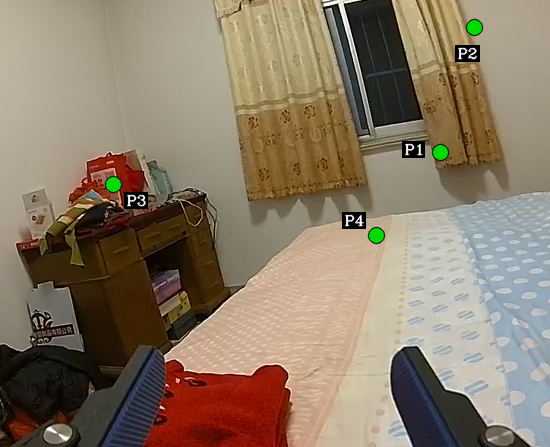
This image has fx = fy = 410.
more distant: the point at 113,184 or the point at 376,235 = The point at 113,184
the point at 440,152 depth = 2.19 m
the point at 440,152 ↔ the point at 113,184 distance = 1.95 m
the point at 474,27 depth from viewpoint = 2.04 m
